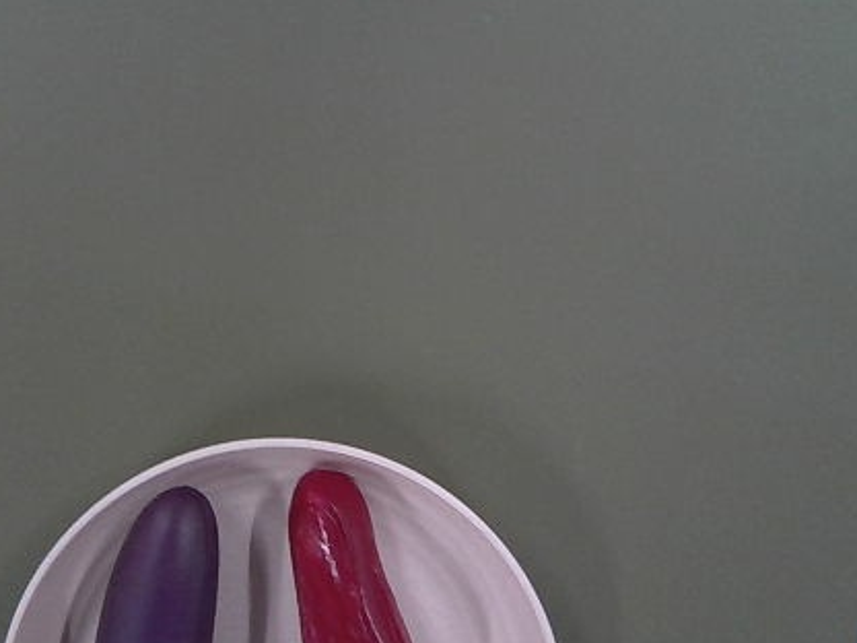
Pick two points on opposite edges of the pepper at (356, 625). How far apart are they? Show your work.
Real span ≈ 3.6 cm
Edges: (301, 633), (403, 619)
Span in the image = √((403 − 301)² + (633 − 619)²) = 103 px
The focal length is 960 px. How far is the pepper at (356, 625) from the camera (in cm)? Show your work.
Distance = focal length × real span ÷ span in the image = 960 × 3.6 ÷ 103 = 33.6 cm
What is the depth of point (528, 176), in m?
0.358
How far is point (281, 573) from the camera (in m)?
0.355
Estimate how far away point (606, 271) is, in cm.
35.8
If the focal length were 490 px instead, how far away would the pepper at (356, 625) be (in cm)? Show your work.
Distance = focal length × real span ÷ span in the image = 490 × 3.6 ÷ 103 = 17.1 cm
